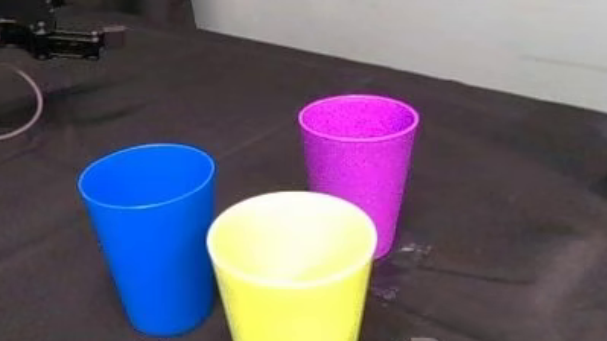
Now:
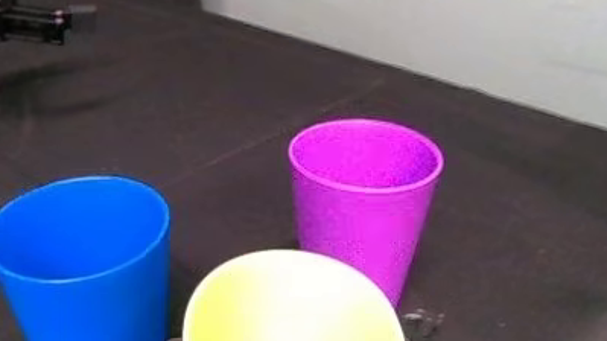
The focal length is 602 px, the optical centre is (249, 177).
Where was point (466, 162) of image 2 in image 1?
[446, 135]
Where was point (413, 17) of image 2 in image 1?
[397, 26]
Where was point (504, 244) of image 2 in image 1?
[479, 194]
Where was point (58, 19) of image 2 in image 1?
[94, 38]
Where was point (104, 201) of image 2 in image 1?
[161, 163]
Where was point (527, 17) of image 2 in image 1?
[498, 18]
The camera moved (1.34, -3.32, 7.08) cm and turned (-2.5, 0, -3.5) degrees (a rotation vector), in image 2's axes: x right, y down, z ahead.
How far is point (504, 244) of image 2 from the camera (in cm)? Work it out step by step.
Match in image 1: (479, 194)
Lens distortion: small
Corrected for the turn = (479, 194) rotated by (2.5, 0, 3.5) degrees = (478, 182)
Shift in y = 182 − 244 = -62 px
Pixels from centre = 182 − 177 = 5 px
Depth = (focal length × move down − pixels from centre × move ahead) / shift = (602 × (-3.32) − 5 × 7.08) / (-62) = (-1998.64 − 35.4) / (-62) = -2034.04 / (-62) = 32.8 cm
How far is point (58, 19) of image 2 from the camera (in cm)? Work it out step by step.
Match in image 1: (94, 38)
Lens distortion: small
Corrected for the turn = (94, 38) rotated by (2.5, 0, 3.5) degrees = (102, 1)
Shift in x = 102 − 58 = 44 px
Pixels from centre = 102 − 249 = -147 px
Depth = (focal length × move right − pixels from centre × move ahead) / shift = (602 × 1.34 − (-147) × 7.08) / 44 = (806.68 − (-1040.76)) / 44 = 1847.44 / 44 = 42.0 cm
